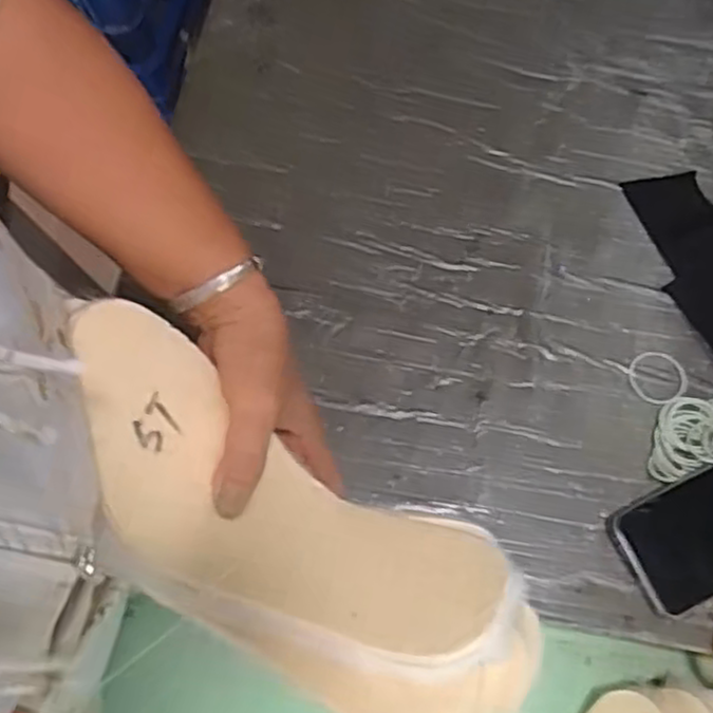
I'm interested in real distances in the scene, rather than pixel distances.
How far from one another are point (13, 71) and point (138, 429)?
177 mm

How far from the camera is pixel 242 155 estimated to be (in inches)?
23.84

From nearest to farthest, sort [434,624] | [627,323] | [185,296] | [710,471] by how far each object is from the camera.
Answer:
[434,624] → [185,296] → [710,471] → [627,323]

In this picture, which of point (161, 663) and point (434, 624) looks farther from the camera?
point (161, 663)

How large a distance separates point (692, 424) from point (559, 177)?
8.75 inches

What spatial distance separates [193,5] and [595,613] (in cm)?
119.1

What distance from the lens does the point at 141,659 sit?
1.784 ft

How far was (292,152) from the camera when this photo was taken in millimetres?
610

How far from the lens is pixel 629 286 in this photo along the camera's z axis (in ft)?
1.888

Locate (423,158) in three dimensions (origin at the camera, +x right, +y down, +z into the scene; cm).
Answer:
(5.5, -16.2, 61.2)

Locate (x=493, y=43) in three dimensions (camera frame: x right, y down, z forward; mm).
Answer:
(119, -270, 639)

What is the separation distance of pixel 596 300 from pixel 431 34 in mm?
271

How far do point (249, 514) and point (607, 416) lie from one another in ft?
0.939

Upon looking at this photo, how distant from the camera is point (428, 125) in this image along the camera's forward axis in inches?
24.41

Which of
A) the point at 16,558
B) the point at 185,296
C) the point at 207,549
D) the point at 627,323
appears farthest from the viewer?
the point at 627,323

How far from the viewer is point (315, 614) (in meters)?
0.341

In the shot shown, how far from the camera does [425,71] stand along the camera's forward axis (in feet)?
2.075

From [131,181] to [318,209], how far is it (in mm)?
225

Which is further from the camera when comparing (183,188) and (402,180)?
(402,180)

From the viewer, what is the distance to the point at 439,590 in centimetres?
32.3

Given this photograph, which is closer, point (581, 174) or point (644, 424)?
point (644, 424)

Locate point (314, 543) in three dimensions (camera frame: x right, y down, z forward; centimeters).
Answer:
(-2.0, 9.0, 36.8)

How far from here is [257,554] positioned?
370mm
